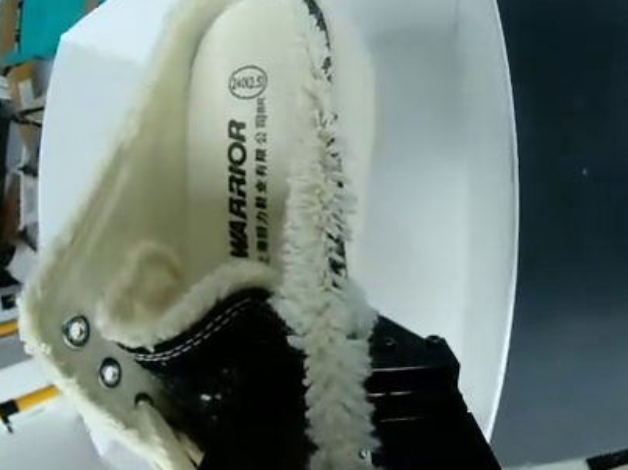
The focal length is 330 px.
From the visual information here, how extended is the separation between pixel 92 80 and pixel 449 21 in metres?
0.29

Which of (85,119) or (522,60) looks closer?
(522,60)

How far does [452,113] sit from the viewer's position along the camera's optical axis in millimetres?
212

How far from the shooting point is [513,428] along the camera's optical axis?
8.62 inches

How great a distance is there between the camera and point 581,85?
0.560 feet

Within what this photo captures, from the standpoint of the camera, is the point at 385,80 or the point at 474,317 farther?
the point at 385,80

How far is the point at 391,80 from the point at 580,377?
0.30 meters

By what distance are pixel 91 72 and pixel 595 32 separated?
0.43 meters

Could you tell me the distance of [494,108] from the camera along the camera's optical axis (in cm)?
10.9

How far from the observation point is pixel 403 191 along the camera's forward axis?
0.23 metres

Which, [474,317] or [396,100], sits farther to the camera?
[396,100]

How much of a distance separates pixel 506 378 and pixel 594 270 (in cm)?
11.1

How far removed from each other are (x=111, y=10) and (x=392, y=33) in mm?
210

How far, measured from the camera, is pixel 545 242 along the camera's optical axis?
0.652ft

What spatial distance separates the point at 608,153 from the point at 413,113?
0.534 feet

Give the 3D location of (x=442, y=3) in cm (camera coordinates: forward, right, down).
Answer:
(16.1, 8.1, -14.6)

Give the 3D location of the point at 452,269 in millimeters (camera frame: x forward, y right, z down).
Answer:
(226, 100, 27)

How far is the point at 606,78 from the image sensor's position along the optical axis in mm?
160

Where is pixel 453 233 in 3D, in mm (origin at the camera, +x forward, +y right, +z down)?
(222, 100, 1)

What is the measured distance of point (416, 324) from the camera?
240 millimetres

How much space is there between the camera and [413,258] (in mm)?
236
